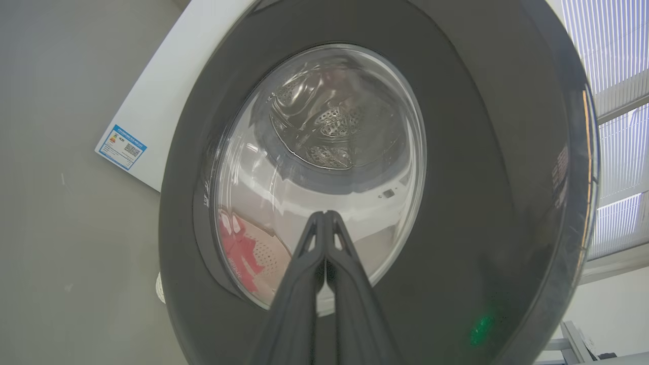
### Depth estimate for the spot at pixel (88, 292), please. I need it in inches.
18.2

### I want to know how far the spot at pixel (88, 292) is from the spot at pixel (146, 343). I need it in inches.
6.1

### Please give distance of the spot at pixel (60, 314) from the spot at pixel (109, 31). I need it in inches.
32.2

